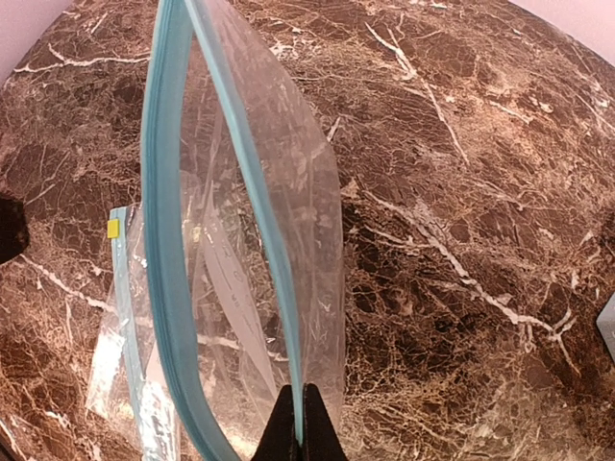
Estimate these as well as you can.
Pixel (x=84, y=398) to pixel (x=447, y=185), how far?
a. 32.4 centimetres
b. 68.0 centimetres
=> a
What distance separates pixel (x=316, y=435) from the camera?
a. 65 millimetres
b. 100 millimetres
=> a
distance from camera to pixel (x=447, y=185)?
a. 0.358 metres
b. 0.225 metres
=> b
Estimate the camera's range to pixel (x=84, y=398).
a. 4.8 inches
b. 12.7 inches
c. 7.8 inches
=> c
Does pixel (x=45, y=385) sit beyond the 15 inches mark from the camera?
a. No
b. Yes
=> a
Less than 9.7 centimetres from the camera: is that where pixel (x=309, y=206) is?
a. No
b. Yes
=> a
